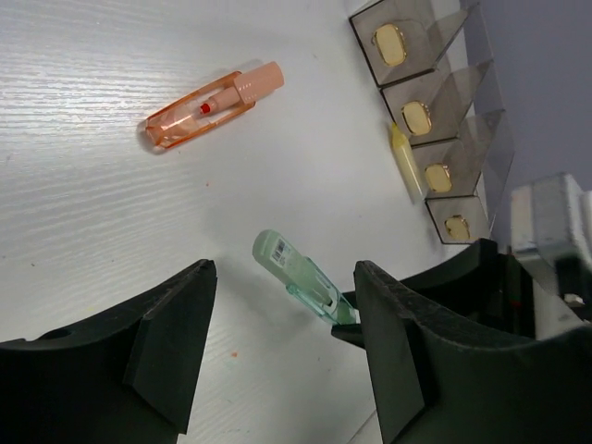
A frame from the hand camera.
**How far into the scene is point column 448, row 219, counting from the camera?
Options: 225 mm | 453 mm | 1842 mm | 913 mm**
453 mm

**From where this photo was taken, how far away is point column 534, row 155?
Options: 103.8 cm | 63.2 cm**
63.2 cm

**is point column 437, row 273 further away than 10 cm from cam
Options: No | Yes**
Yes

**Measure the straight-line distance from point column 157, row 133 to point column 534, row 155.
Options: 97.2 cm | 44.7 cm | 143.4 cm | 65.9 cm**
65.9 cm

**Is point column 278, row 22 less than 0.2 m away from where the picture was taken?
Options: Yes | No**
No

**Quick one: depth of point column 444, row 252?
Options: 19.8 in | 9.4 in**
19.8 in

